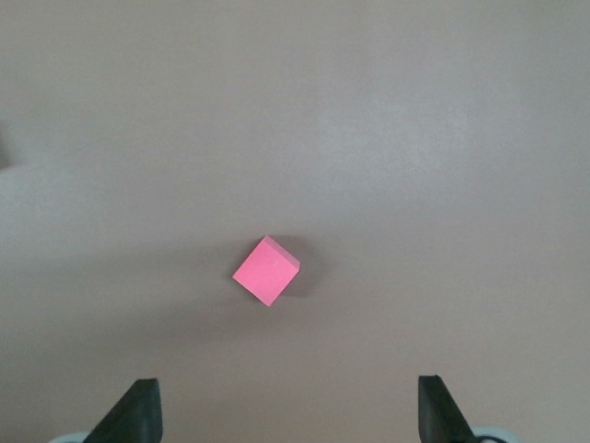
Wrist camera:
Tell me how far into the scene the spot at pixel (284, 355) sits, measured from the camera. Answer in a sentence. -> Measured from the camera, the spot at pixel (284, 355) is 24.0 in away.
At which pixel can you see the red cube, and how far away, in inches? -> (266, 271), 21.4 in
